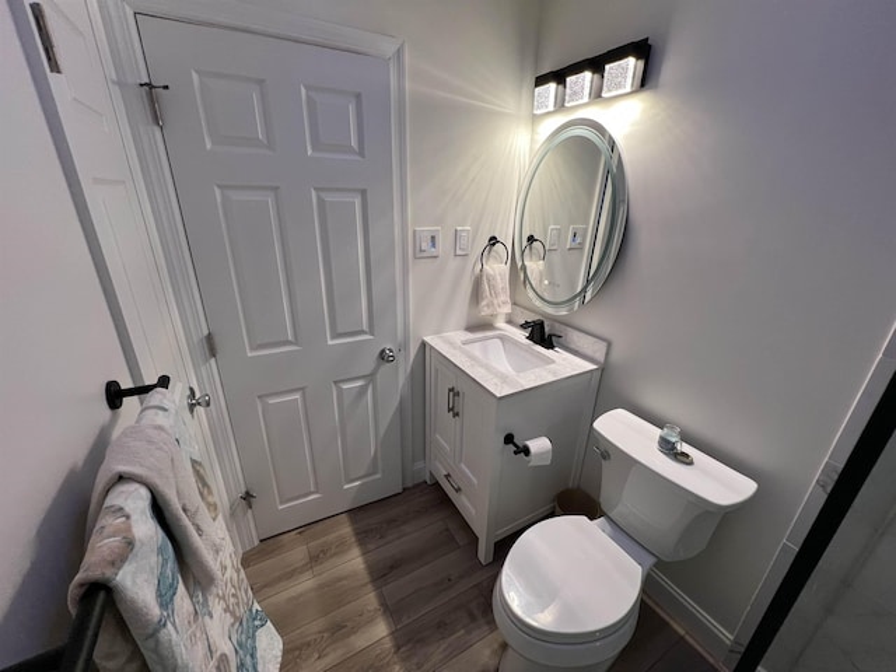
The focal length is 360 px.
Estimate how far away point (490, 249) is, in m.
1.775
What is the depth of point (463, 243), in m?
1.679
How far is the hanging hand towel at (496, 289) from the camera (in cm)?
177.9
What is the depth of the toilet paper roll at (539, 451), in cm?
132.5
